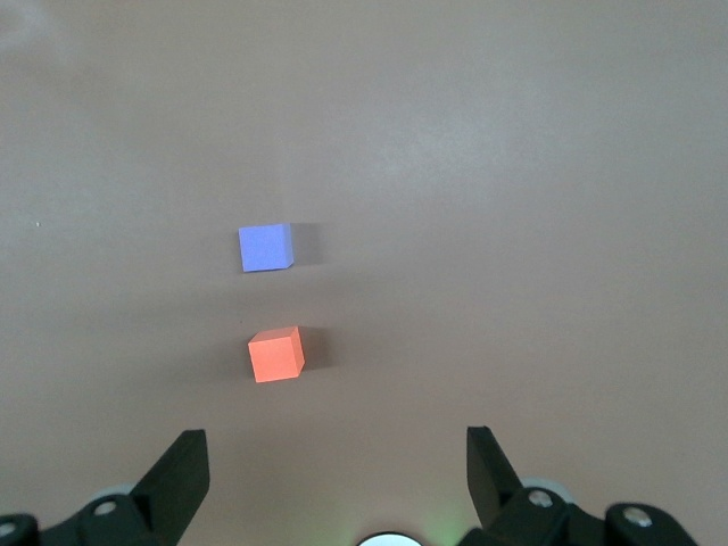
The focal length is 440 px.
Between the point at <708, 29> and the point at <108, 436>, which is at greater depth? the point at <108, 436>
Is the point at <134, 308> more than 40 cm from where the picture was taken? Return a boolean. true
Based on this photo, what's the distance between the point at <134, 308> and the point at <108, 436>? approximately 22.4 cm
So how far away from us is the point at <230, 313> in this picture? approximately 67.9 cm
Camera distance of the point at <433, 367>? approximately 68.7 cm
